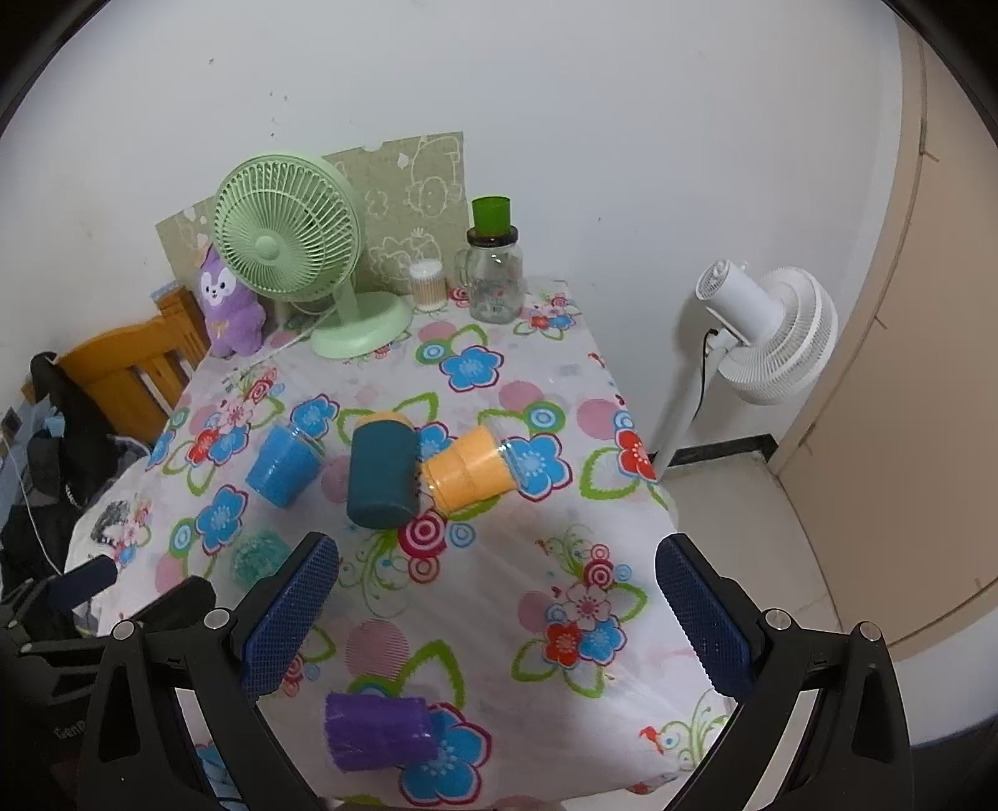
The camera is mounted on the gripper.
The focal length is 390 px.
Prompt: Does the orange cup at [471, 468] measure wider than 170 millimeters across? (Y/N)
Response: N

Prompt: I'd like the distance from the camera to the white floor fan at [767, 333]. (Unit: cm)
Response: 54.1 centimeters

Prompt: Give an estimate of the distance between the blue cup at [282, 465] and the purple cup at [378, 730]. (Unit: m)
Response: 0.269 meters

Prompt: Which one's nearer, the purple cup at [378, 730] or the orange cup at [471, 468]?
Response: the purple cup

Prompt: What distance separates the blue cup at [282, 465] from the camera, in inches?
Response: 13.7 inches

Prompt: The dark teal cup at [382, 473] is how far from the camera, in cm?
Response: 33.6 centimeters

